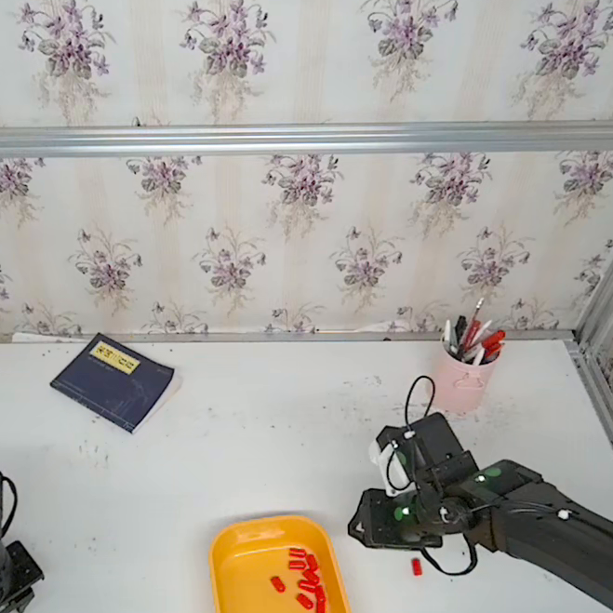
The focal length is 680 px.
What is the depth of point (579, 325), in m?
1.255
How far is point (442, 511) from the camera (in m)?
0.660
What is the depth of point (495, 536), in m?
0.619
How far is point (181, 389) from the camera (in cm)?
115.8
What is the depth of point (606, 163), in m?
1.029
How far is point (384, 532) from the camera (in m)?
0.785
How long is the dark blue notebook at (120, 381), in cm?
18.2
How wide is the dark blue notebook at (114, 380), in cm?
12.8
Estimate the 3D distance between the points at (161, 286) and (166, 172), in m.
0.217
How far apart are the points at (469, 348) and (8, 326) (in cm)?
80.7
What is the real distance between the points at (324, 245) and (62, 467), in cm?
56.0
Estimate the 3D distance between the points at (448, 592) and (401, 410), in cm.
31.5
